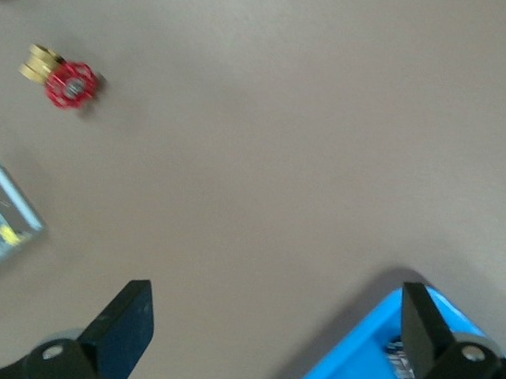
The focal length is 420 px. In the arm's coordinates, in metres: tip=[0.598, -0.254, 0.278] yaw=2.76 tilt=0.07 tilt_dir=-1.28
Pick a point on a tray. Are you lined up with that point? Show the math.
Tray: at (371, 364)
Spot straight below the gripper: (305, 194)
Gap right in the image ≈ 0.068 m
Gap up in the image ≈ -0.185 m
Image right, in the arm's axes = (cos(yaw), sin(yaw)) = (cos(2.76), sin(2.76)) = (-0.928, 0.372)
Image up, in the arm's axes = (-sin(yaw), cos(yaw)) = (-0.372, -0.928)
Move = gap right · image right + gap up · image up = 0.068 · (-0.928, 0.372) + (-0.185) · (-0.372, -0.928) = (0.006, 0.197) m
New position = tip + move = (0.598, -0.254) + (0.006, 0.197) = (0.604, -0.057) m
Distance to move = √(0.006² + 0.197²) = 0.197 m
Lined up (within 0.02 m)? 0.197 ≥ 0.02, so no
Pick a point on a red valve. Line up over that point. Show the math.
Red valve: at (69, 84)
Spot straight below the gripper: (305, 194)
Gap right in the image ≈ -0.232 m
Gap up in the image ≈ 0.117 m
Image right, in the arm's axes = (cos(yaw), sin(yaw)) = (cos(2.76), sin(2.76)) = (-0.928, 0.372)
Image up, in the arm's axes = (-sin(yaw), cos(yaw)) = (-0.372, -0.928)
Move = gap right · image right + gap up · image up = -0.232 · (-0.928, 0.372) + 0.117 · (-0.372, -0.928) = (0.172, -0.195) m
New position = tip + move = (0.598, -0.254) + (0.172, -0.195) = (0.770, -0.449) m
Distance to move = √(0.172² + (-0.195)²) = 0.260 m
Lined up before the move (within 0.02 m)? 0.260 ≥ 0.02, so no
